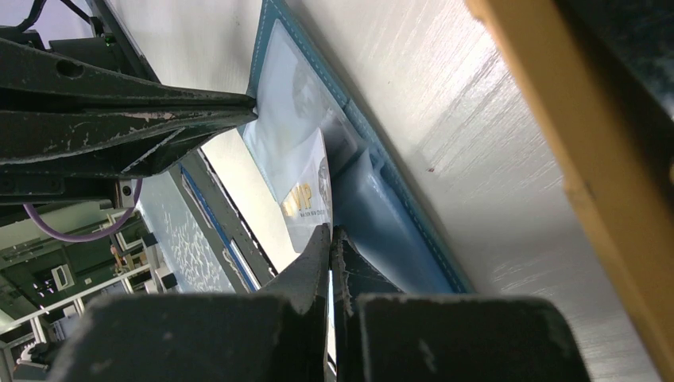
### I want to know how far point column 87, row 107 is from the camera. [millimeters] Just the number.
151

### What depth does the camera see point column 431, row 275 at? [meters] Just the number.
0.123

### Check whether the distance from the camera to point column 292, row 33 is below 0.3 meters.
Yep

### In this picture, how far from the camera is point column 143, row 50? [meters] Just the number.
0.337

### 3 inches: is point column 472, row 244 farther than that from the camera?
Yep

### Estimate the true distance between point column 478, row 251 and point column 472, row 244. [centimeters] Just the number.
0.3

